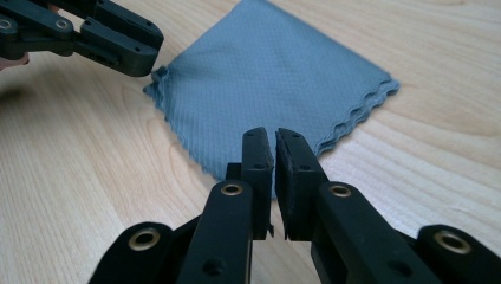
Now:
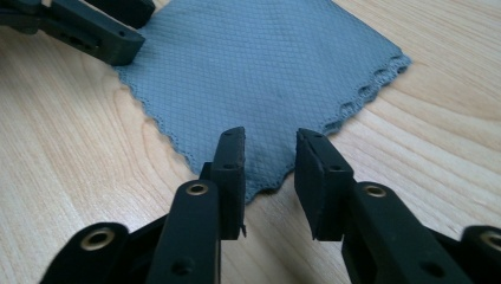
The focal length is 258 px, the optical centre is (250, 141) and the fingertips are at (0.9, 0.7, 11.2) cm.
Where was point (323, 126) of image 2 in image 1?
[319, 144]
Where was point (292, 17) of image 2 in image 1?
[293, 51]
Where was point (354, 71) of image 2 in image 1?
[347, 96]
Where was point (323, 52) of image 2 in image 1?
[319, 80]
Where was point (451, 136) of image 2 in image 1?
[437, 150]
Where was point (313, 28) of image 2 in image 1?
[311, 60]
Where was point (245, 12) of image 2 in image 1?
[253, 49]
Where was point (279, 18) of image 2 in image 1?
[282, 53]
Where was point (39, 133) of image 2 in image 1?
[91, 156]
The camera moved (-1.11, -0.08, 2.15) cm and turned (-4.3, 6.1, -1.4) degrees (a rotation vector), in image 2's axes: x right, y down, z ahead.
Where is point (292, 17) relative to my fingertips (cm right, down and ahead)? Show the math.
Match in image 1: (293, 51)
Lens distortion: small
Without the rotation = (293, 51) rotated by (4.3, -6.1, 1.4) degrees = (268, 31)
Shift in x = 268 - 292 = -24 px
Pixels from centre = 268 - 250 = 18 px
Depth = (focal length * move right - pixels from centre * move ahead) / shift = (258 * (-1.11) - 18 * 2.15) / (-24) = (-286.38 - 38.7) / (-24) = -325.08 / (-24) = 13.5 cm
Right of the camera = (x - centre x) * depth / focal length = (292 - 250) * 13.5 / 258 = 2.2 cm
Down from the camera = (y - centre y) * depth / focal length = (17 - 141) * 13.5 / 258 = -6.5 cm
From the fingertips = (right, down, depth) - fingertips = (2.2, -6.5, 13.5) - (0.9, 0.7, 11.2) = (1.3, -7.2, 2.3) cm
Between the fingers? no
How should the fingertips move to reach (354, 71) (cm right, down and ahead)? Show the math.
Match in image 1: (347, 96)
Lens distortion: small
Without the rotation = (347, 96) rotated by (4.3, -6.1, 1.4) degrees = (319, 80)
Shift in x = 319 - 354 = -35 px
Pixels from centre = 319 - 250 = 69 px
Depth = (focal length * move right - pixels from centre * move ahead) / shift = (258 * (-1.11) - 69 * 2.15) / (-35) = (-286.38 - 148.35) / (-35) = -434.73 / (-35) = 12.4 cm
Right of the camera = (x - centre x) * depth / focal length = (354 - 250) * 12.4 / 258 = 5.0 cm
Down from the camera = (y - centre y) * depth / focal length = (71 - 141) * 12.4 / 258 = -3.4 cm
From the fingertips = (right, down, depth) - fingertips = (5.0, -3.4, 12.4) - (0.9, 0.7, 11.2) = (4.1, -4.1, 1.2) cm
Between the fingers? no
